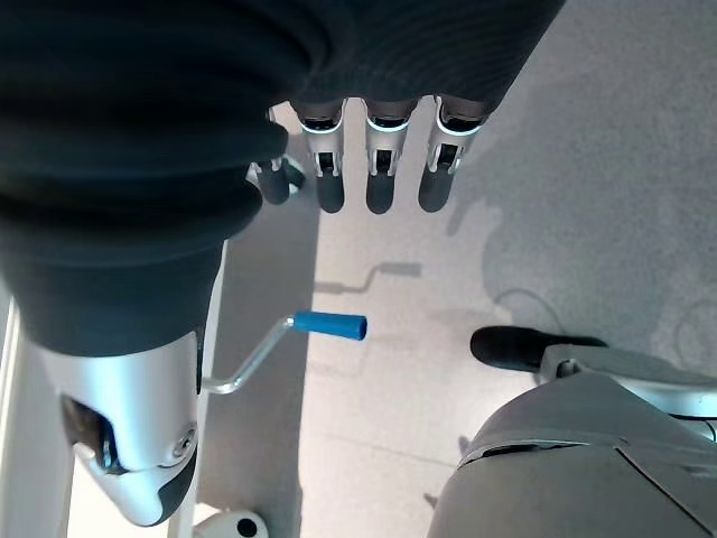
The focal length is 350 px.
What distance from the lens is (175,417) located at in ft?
0.288

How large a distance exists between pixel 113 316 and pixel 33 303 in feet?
0.043

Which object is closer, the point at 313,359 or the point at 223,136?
the point at 223,136

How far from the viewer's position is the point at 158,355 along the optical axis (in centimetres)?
7.8

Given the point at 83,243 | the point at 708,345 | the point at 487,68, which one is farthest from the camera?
the point at 708,345

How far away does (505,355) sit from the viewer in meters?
0.590

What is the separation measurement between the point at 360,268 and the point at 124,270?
667mm

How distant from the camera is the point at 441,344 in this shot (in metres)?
0.652

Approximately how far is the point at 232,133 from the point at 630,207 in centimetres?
62.5

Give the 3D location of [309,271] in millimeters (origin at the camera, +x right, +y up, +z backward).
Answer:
(-71, 32, -787)

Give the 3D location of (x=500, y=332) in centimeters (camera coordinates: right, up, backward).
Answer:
(26.6, -7.7, -59.4)

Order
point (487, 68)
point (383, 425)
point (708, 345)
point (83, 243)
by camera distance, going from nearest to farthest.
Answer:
1. point (83, 243)
2. point (487, 68)
3. point (708, 345)
4. point (383, 425)

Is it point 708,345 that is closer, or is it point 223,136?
point 223,136

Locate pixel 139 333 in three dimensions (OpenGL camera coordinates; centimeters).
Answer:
(-4.1, -1.0, -7.2)

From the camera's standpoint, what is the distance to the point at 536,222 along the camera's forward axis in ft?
1.810

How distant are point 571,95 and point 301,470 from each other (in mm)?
846

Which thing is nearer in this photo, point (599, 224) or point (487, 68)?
point (487, 68)

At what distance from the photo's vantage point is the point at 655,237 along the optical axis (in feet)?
1.625

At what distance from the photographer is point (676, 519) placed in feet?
0.383

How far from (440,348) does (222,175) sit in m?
0.636

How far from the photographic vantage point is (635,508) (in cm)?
12.4

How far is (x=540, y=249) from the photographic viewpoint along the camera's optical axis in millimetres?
551

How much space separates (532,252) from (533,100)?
0.773 ft
